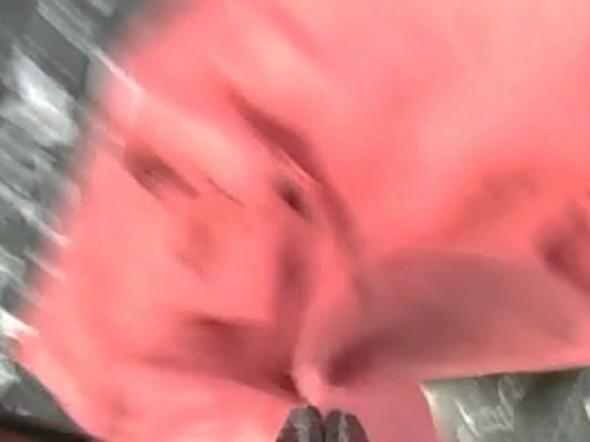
From the viewpoint of this photo, the red shirt near (371,173) is 434 mm away.
Taking depth into account, the red shirt near (371,173) and pixel (61,404) are 263 mm apart.
The range from the camera to pixel (245,393) is 438 mm.
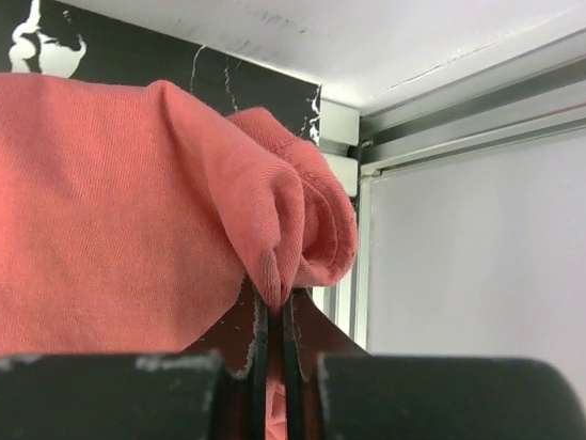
From the viewpoint of this photo, the salmon-red cloth near (95,201) is 133 mm away.
Taking depth into account, pixel (147,173) and the salmon-red cloth near (95,201) are 19 mm apart.
The range from the camera to pixel (195,348) is 83 mm.
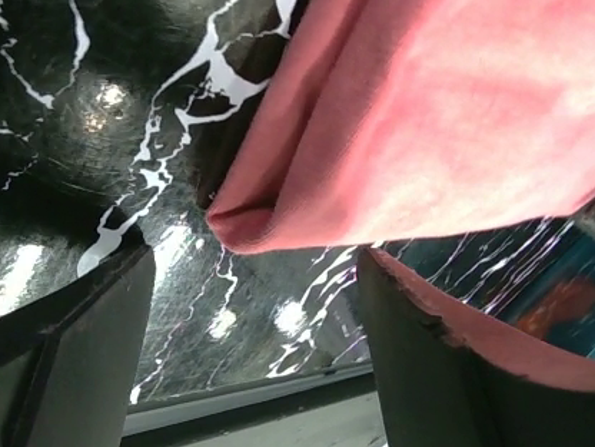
From the viewpoint of this photo, the shirt near (484,55) is 149 mm away.
Taking depth into account, the shirt near (484,55) and pixel (517,366) are 98 mm apart.
The range from the camera to pixel (99,390) is 110 mm.
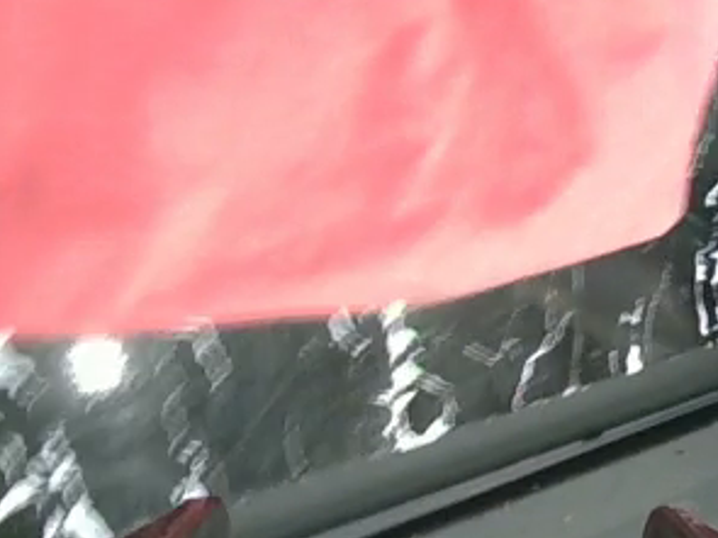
From the viewpoint of this photo, pixel (259,395) is 308 mm away.
Taking depth into account, the shirt near (327,52) and pixel (259,395) are 109 mm apart.
The range from the camera to the shirt near (327,52) is 269 mm.
